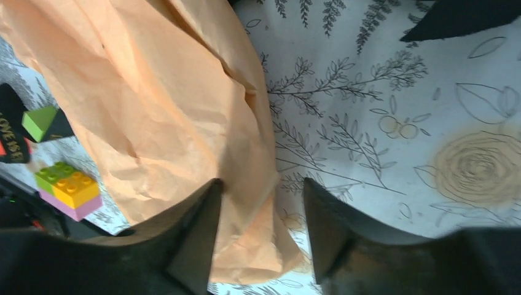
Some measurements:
- What is the lateral distance, with direction, from the gripper tips to the paper at pixel (148, 67)?
A: right 5.5 centimetres
B: left 5.5 centimetres
- B
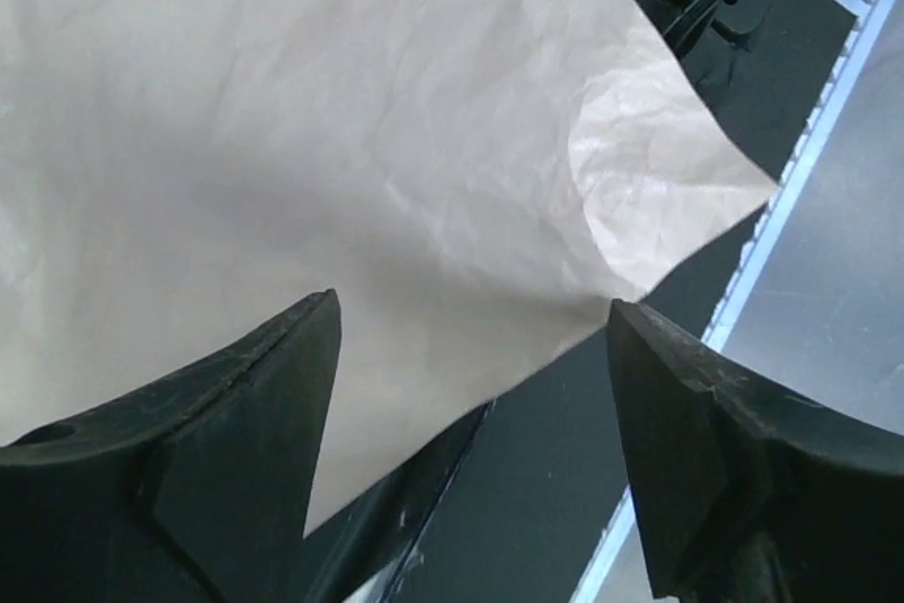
- What is the lateral distance, with direction, from the gripper tips to the paper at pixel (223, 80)?
A: left 6.9 centimetres
B: right 6.9 centimetres
- A
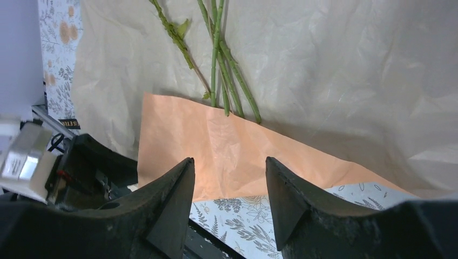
- What is the lateral distance, with direction, from the gripper tips to the paper at pixel (349, 63)?
A: right 10.8 centimetres
B: left 10.8 centimetres
- A
